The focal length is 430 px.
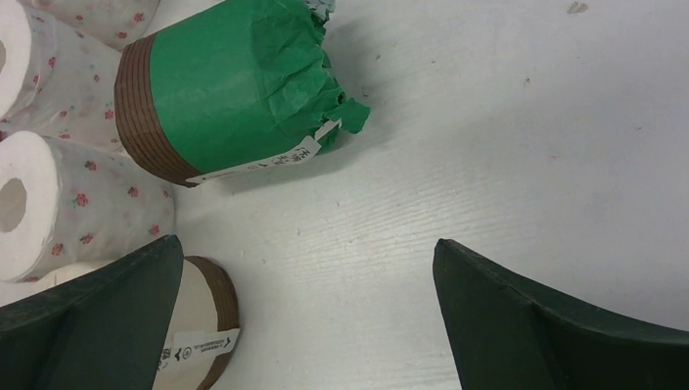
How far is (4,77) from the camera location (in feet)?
1.041

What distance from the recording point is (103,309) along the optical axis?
0.088 metres

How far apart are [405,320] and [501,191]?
10.5 cm

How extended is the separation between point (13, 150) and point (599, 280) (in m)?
0.404

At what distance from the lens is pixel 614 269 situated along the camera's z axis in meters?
0.249

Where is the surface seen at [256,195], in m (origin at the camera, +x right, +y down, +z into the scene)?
(-0.073, 0.000, 0.347)

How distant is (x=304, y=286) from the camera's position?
320 millimetres

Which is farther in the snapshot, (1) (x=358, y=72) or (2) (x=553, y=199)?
(1) (x=358, y=72)

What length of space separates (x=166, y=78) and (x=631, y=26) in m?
0.286

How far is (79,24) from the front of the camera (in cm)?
38.3

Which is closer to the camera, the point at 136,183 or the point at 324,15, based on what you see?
the point at 324,15

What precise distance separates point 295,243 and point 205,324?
0.288 ft

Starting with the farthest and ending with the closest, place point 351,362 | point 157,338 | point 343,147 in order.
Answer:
point 343,147 → point 351,362 → point 157,338

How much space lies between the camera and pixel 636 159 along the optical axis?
253 mm

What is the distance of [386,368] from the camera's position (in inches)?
11.39

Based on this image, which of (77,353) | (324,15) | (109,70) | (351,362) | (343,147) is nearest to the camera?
(77,353)

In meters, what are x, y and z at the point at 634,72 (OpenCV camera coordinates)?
(0.170, -0.072, 0.259)

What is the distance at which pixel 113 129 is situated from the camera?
394 mm

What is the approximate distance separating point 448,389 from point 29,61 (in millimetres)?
384

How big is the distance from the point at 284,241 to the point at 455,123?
0.154 m

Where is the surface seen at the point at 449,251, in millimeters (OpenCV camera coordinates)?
(32, 17, 133)

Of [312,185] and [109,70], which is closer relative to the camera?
[312,185]

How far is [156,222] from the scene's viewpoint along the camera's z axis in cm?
35.6
